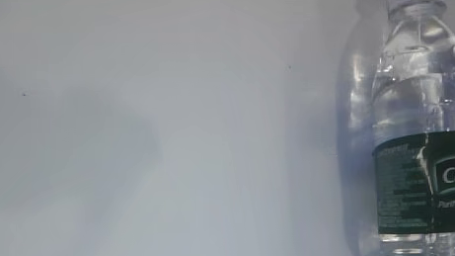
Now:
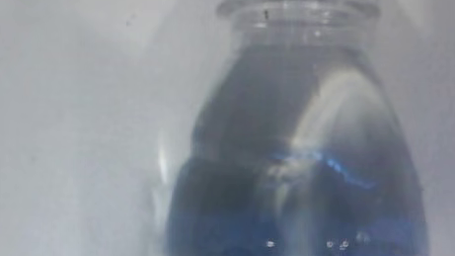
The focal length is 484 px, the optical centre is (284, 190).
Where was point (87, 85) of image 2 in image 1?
[323, 51]
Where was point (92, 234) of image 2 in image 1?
[324, 111]
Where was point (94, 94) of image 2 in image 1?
[326, 54]
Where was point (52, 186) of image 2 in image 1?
[309, 91]
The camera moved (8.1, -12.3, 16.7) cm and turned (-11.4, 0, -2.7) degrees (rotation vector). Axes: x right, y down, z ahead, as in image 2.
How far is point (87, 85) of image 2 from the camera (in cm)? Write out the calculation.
Match in image 1: (323, 51)
Lens distortion: small
With the camera's turn undone = (323, 51) rotated by (11.4, 0, 2.7) degrees = (336, -59)
Shift in x = 336 - 87 = 249 px
Pixels from centre = 336 - 284 = 52 px
Depth = (focal length × move right - pixels from centre × move ahead) / shift = (484 × 8.1 - 52 × 16.7) / 249 = (3920.4 - 868.4) / 249 = 3052 / 249 = 12.3 cm
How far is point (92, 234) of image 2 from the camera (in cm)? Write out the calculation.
Match in image 1: (324, 111)
Lens distortion: small
With the camera's turn undone = (324, 111) rotated by (11.4, 0, 2.7) degrees = (332, 10)
Shift in x = 332 - 92 = 240 px
Pixels from centre = 332 - 284 = 48 px
Depth = (focal length × move right - pixels from centre × move ahead) / shift = (484 × 8.1 - 48 × 16.7) / 240 = (3920.4 - 801.6) / 240 = 3118.8 / 240 = 13.0 cm
